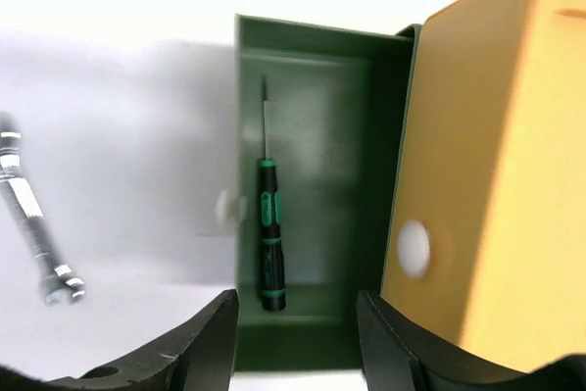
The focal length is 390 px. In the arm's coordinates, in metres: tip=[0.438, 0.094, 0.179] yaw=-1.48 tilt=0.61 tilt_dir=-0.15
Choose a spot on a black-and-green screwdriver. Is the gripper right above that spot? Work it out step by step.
Black-and-green screwdriver: at (271, 260)
Going straight down, the gripper lands at: (272, 235)
Gap right in the picture ≈ -0.001 m
Gap up in the picture ≈ -0.016 m
Picture right, in the arm's axes = (cos(yaw), sin(yaw)) = (cos(-1.48), sin(-1.48)) = (0.091, -0.996)
Picture up, in the arm's axes = (-sin(yaw), cos(yaw)) = (0.996, 0.091)
Move = gap right × picture right + gap up × picture up = -0.001 × (0.091, -0.996) + (-0.016) × (0.996, 0.091) = (-0.016, 0.000) m
Target = tip + move = (0.438, 0.094) + (-0.016, 0.000) = (0.422, 0.094) m
Distance to move = √((-0.016)² + 0.000²) = 0.016 m
Lined up (within 0.02 m)? 0.016 < 0.02, so yes
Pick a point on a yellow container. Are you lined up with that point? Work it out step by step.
Yellow container: at (505, 176)
Going straight down, the gripper lands at: (272, 235)
Gap right in the picture ≈ 0.065 m
Gap up in the picture ≈ 0.047 m
Picture right, in the arm's axes = (cos(yaw), sin(yaw)) = (cos(-1.48), sin(-1.48)) = (0.091, -0.996)
Picture up, in the arm's axes = (-sin(yaw), cos(yaw)) = (0.996, 0.091)
Move = gap right × picture right + gap up × picture up = 0.065 × (0.091, -0.996) + 0.047 × (0.996, 0.091) = (0.053, -0.060) m
Target = tip + move = (0.438, 0.094) + (0.053, -0.060) = (0.491, 0.034) m
Distance to move = √(0.053² + (-0.060)²) = 0.080 m
Lined up (within 0.02 m)? 0.080 ≥ 0.02, so no
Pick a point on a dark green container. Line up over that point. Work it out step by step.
Dark green container: at (339, 83)
Going straight down, the gripper lands at: (272, 235)
Gap right in the picture ≈ 0.046 m
Gap up in the picture ≈ 0.093 m
Picture right, in the arm's axes = (cos(yaw), sin(yaw)) = (cos(-1.48), sin(-1.48)) = (0.091, -0.996)
Picture up, in the arm's axes = (-sin(yaw), cos(yaw)) = (0.996, 0.091)
Move = gap right × picture right + gap up × picture up = 0.046 × (0.091, -0.996) + 0.093 × (0.996, 0.091) = (0.097, -0.037) m
Target = tip + move = (0.438, 0.094) + (0.097, -0.037) = (0.535, 0.057) m
Distance to move = √(0.097² + (-0.037)²) = 0.104 m
Already lined up (within 0.02 m)? 0.104 ≥ 0.02, so no
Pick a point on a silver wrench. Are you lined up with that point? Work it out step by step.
Silver wrench: at (58, 279)
Going straight down, the gripper lands at: (272, 235)
Gap right in the picture ≈ -0.171 m
Gap up in the picture ≈ -0.051 m
Picture right, in the arm's axes = (cos(yaw), sin(yaw)) = (cos(-1.48), sin(-1.48)) = (0.091, -0.996)
Picture up, in the arm's axes = (-sin(yaw), cos(yaw)) = (0.996, 0.091)
Move = gap right × picture right + gap up × picture up = -0.171 × (0.091, -0.996) + (-0.051) × (0.996, 0.091) = (-0.066, 0.166) m
Target = tip + move = (0.438, 0.094) + (-0.066, 0.166) = (0.372, 0.260) m
Distance to move = √((-0.066)² + 0.166²) = 0.179 m
Lined up (within 0.02 m)? 0.179 ≥ 0.02, so no
